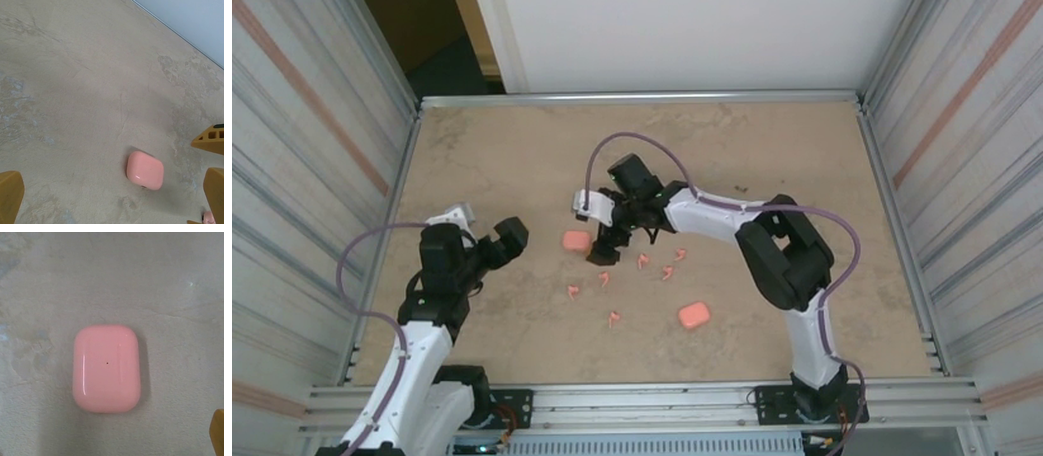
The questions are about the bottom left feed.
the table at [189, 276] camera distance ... 0.188 metres
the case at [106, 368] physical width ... 0.043 metres
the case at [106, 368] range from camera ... 0.138 metres
